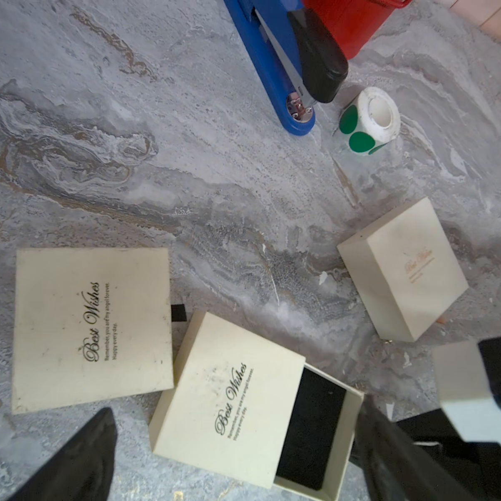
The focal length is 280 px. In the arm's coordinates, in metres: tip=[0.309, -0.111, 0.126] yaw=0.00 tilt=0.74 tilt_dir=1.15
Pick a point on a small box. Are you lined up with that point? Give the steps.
Small box: pixel (400, 261)
Going straight down, the gripper lands at: (190, 372)
Offset right in the image ~ 0.177 m
Offset up in the image ~ 0.073 m
Image right, in the arm's axes = (cos(yaw), sin(yaw)) = (cos(0.00), sin(0.00)) = (1.000, 0.000)
Image up, in the arm's axes = (-sin(yaw), cos(yaw)) = (0.000, 1.000)
Move = offset right * image right + offset up * image up = 0.177 * (1.000, 0.000) + 0.073 * (0.000, 1.000) = (0.177, 0.073) m
New position = tip + move = (0.309, -0.111) + (0.177, 0.073) = (0.486, -0.038) m
Length of the move = sqrt(0.177**2 + 0.073**2) = 0.191 m
Lined up (within 0.02 m)? 0.191 >= 0.02, so no
